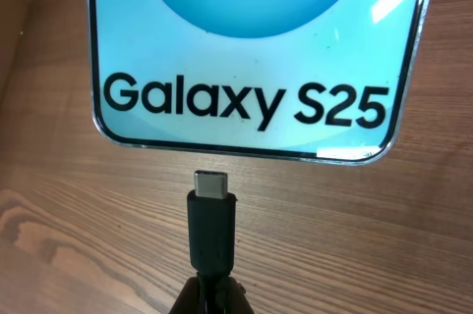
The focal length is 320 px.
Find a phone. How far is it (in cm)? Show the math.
Position in the image: (247, 78)
Endpoints: (91, 81), (408, 81)
Size in the image = 408 − 91 = 317 px
Real size ≈ 7.0 cm
Depth = focal length × real size ÷ size in the image = 320 × 7.0 ÷ 317 = 7.1 cm
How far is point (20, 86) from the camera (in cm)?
72.5
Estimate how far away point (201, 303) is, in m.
0.077
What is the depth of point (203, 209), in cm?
8.5
